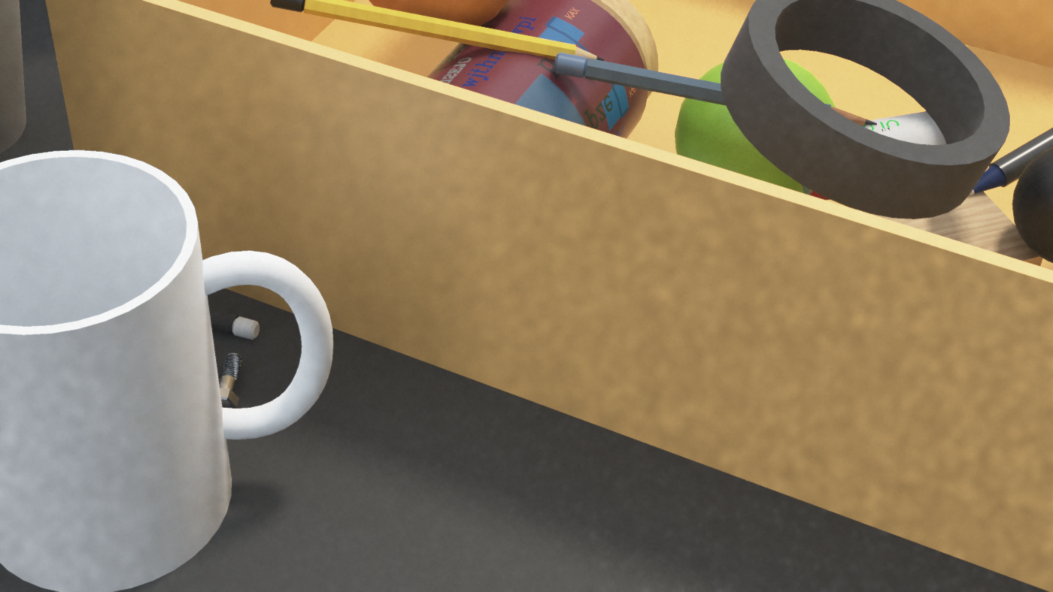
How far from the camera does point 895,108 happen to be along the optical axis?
717 mm

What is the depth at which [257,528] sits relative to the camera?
536 mm

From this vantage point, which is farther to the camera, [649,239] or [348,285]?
[348,285]

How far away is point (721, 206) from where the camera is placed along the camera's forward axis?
1.610ft

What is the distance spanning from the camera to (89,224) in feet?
1.691

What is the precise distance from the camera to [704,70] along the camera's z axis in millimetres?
734

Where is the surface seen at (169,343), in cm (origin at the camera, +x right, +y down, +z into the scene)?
(-10.1, 1.4, 46.8)

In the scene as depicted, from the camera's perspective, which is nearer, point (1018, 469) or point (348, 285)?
point (1018, 469)

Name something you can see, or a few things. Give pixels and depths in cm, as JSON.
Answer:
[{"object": "pencil", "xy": [431, 27], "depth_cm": 59.3}]

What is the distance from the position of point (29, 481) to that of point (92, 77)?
16.6cm

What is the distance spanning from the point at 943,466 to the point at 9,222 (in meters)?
0.298

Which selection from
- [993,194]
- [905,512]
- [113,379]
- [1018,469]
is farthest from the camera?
[993,194]

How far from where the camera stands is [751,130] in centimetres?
53.6

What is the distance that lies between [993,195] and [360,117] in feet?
0.922

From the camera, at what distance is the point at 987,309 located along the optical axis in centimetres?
47.0

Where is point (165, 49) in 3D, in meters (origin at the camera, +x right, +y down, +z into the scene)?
(-0.121, -0.083, 0.556)

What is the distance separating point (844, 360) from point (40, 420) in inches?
9.36

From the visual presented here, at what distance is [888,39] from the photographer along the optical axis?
584 mm
